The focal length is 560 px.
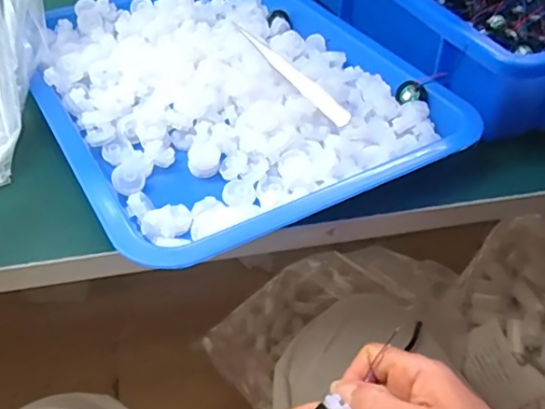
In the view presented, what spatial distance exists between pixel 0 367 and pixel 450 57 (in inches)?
40.19

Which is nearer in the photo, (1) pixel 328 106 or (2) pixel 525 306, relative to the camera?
(1) pixel 328 106

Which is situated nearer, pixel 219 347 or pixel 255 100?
pixel 255 100

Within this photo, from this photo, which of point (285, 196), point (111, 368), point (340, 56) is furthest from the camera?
point (111, 368)

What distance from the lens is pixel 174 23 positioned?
47.6 cm

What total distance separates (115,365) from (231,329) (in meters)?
0.278

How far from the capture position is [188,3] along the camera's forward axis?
1.623 ft

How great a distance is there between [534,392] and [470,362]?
0.076 m

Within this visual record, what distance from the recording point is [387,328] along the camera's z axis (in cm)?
60.8

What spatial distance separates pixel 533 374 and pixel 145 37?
0.548 metres

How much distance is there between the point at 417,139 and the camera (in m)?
0.380

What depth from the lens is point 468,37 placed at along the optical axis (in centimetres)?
37.8

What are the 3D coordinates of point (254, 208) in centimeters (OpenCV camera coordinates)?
(-1.1, 0.3, 34.1)

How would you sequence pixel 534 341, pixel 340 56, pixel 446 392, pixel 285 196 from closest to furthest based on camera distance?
pixel 446 392 < pixel 285 196 < pixel 340 56 < pixel 534 341

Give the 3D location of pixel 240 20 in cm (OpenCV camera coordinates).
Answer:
(-2.8, -16.3, 49.6)

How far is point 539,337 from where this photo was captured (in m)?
0.630

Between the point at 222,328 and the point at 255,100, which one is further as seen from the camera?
the point at 222,328

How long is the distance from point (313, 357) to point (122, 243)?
0.363 m

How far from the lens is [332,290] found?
91.0cm

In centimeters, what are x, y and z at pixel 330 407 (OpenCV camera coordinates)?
(3.3, 11.4, 31.6)

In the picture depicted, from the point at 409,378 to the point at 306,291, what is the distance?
0.655 meters

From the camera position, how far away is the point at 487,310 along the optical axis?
68.9 centimetres

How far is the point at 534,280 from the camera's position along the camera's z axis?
64.4 centimetres
